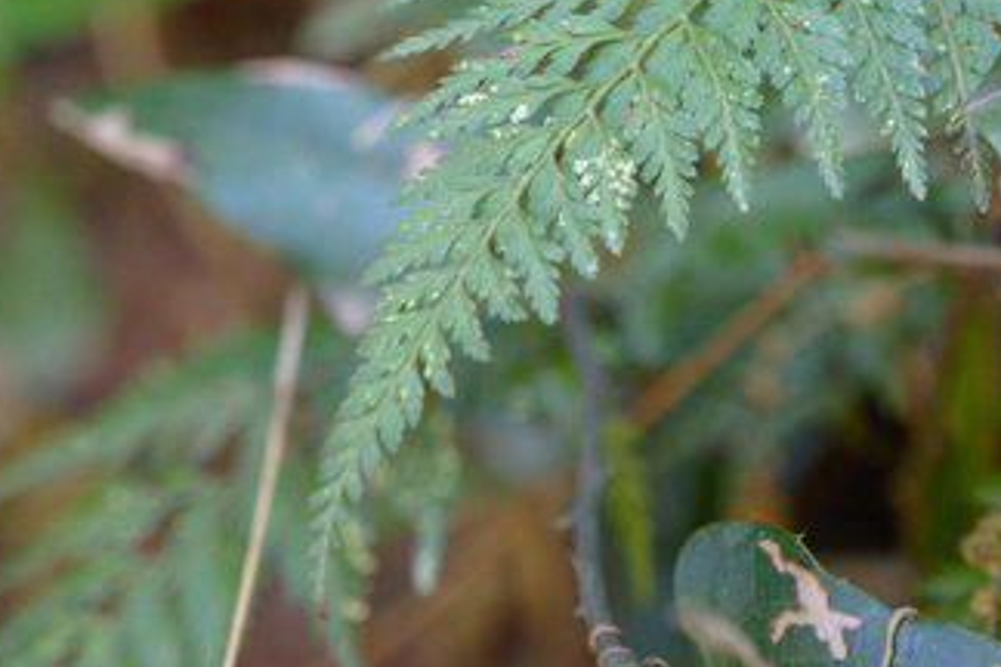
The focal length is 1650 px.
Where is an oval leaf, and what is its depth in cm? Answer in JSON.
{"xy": [264, 155], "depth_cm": 39.5}
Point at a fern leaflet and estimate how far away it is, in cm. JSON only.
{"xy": [656, 81], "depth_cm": 26.2}
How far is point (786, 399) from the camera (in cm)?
40.6
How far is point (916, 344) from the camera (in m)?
0.405
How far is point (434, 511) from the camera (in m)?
0.340
